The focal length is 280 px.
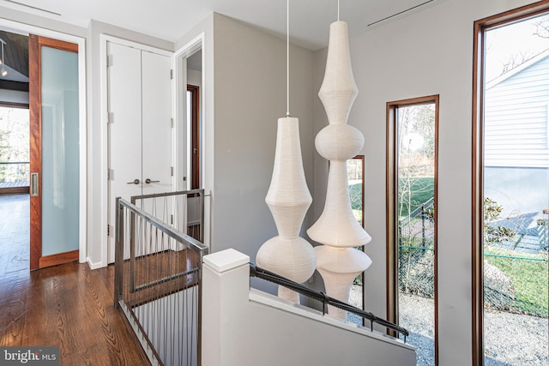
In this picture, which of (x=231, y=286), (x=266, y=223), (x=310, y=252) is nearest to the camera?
(x=231, y=286)

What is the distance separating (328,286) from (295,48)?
2916 mm

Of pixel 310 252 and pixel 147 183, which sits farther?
pixel 147 183

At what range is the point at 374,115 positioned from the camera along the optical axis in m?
3.24

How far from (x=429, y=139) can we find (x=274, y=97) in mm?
1776

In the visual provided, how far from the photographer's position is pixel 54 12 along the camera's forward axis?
283 cm

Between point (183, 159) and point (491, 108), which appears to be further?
point (183, 159)

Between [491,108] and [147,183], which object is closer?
[491,108]

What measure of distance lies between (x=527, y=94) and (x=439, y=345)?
7.95 ft

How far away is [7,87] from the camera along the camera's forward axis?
6.35 m

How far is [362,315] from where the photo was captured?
6.61 ft

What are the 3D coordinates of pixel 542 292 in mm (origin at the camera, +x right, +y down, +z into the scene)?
(2201, 902, 2307)

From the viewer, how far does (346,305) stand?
6.04 ft

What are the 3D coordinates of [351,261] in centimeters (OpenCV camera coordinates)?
(65, 66, 239)

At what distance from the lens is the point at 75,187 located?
3230mm

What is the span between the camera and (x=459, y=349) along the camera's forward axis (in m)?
2.62

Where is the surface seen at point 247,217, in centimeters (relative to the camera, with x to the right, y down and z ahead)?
(-31, 39, 323)

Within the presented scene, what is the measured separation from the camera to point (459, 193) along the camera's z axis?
261cm

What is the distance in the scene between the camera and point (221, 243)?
9.87ft

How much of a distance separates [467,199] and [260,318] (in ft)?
7.63

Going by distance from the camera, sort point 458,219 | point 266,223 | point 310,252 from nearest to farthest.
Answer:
point 310,252, point 458,219, point 266,223

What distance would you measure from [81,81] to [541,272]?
481 centimetres

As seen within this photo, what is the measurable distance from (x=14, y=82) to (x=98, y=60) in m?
5.36
